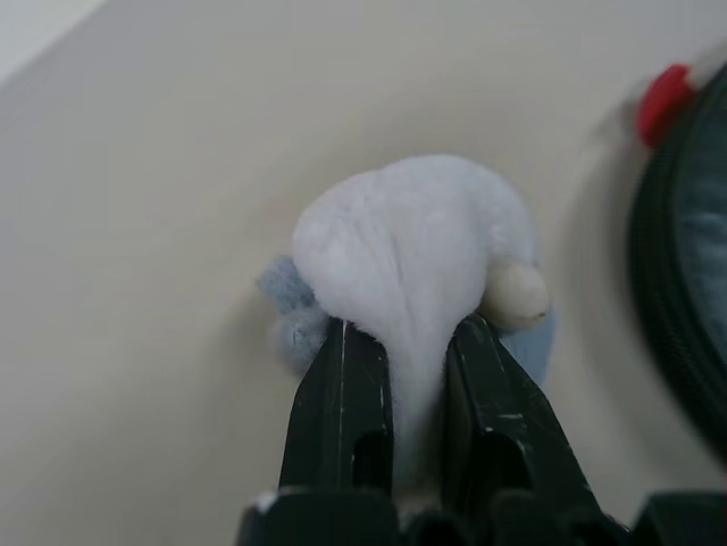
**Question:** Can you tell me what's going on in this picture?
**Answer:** A black two-fingered gripper is pinching a fuzzy white and pale blue plush item above a pale surface, with a dark rounded item and something red at the right edge.

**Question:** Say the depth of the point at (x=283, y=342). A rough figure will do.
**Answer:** Around 8 centimetres

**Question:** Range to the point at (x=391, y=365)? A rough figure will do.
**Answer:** Around 7 centimetres

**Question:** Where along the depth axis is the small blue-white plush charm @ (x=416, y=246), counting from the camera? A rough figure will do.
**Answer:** Around 8 centimetres

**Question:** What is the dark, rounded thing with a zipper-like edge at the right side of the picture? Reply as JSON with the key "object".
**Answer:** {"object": "dark zippered pouch or case, only partly in view"}

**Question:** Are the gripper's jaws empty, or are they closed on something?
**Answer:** They are closed on part of a soft white plush item.

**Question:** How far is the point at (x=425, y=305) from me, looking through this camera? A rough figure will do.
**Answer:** Around 8 centimetres

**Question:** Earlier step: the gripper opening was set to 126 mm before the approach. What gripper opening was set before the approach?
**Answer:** 126 mm

